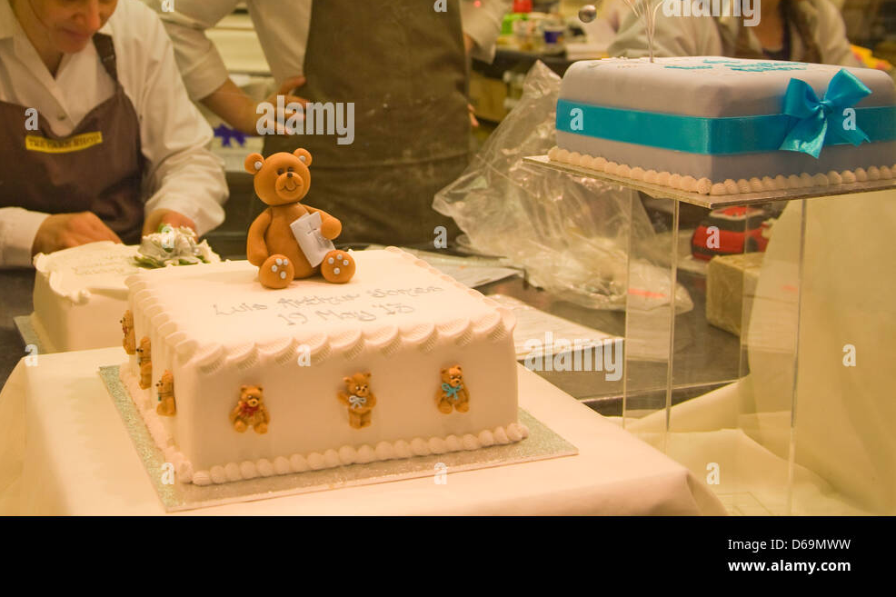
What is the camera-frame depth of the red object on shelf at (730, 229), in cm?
159.8
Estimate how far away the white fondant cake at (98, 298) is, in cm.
134.4
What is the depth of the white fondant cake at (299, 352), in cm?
89.1
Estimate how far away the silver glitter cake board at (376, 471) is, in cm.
86.4
